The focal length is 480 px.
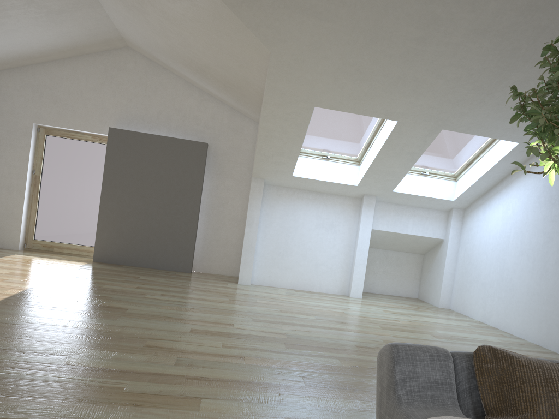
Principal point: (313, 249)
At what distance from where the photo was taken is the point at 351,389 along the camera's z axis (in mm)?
3198

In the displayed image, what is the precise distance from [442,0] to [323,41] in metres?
1.18

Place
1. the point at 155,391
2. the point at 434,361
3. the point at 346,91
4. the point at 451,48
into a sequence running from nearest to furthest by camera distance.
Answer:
1. the point at 434,361
2. the point at 155,391
3. the point at 451,48
4. the point at 346,91

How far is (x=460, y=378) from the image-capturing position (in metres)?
1.50

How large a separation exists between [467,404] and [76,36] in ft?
26.7

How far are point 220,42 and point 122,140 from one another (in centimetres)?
330

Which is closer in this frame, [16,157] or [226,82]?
[226,82]

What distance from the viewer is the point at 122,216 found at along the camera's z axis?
810cm

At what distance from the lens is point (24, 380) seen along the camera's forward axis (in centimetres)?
258

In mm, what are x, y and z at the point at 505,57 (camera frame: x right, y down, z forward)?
(1920, -1915, 4826)

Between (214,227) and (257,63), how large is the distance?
12.2 ft

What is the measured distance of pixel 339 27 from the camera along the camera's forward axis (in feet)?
15.1

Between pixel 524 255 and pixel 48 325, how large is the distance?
554 centimetres

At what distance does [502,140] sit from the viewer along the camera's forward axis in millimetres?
6662

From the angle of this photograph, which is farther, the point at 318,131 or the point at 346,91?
the point at 318,131

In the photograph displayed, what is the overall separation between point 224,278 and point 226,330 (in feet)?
12.8

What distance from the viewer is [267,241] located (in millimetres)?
7944

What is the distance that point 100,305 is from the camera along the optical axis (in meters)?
4.73

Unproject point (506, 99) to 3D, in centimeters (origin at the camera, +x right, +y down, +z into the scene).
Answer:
(217, -169, 544)

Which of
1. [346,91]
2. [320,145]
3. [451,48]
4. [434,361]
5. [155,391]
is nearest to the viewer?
[434,361]

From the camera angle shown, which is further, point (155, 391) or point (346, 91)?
point (346, 91)

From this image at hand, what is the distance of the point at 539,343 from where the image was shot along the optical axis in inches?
231

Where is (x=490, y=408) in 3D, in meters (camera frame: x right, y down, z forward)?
(0.51, 0.46, 1.40)
